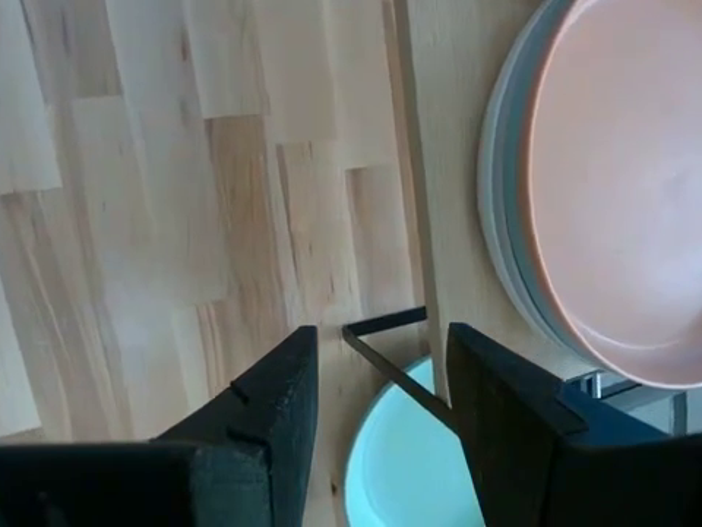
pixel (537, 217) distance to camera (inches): 7.7
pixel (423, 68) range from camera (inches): 7.6
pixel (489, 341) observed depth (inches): 3.8
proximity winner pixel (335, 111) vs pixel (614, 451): pixel (614, 451)
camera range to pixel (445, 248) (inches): 8.2
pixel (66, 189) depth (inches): 11.0
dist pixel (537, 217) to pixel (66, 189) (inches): 10.3
